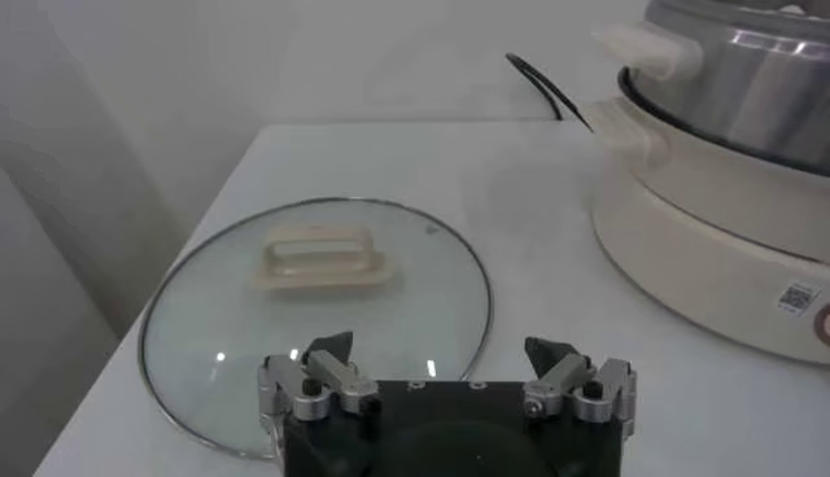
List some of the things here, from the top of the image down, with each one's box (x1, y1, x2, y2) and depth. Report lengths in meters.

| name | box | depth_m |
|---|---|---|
| metal steamer pot | [597, 0, 830, 176] | 0.252 |
| white electric cooker | [582, 0, 830, 363] | 0.289 |
| black power cord | [506, 53, 593, 132] | 0.632 |
| glass lid | [139, 198, 493, 458] | 0.360 |

